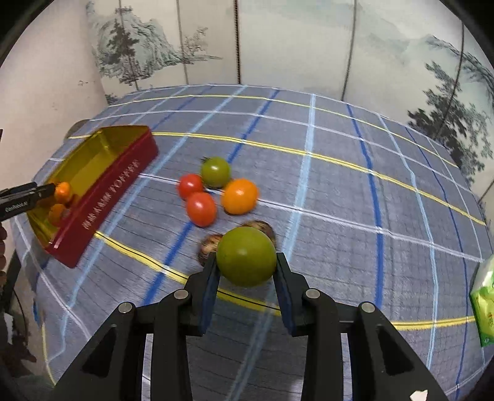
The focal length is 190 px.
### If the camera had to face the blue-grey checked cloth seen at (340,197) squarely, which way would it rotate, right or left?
Right

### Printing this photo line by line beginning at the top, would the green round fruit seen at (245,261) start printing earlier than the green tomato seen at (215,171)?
No

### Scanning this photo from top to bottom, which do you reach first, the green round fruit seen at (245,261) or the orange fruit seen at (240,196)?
The orange fruit

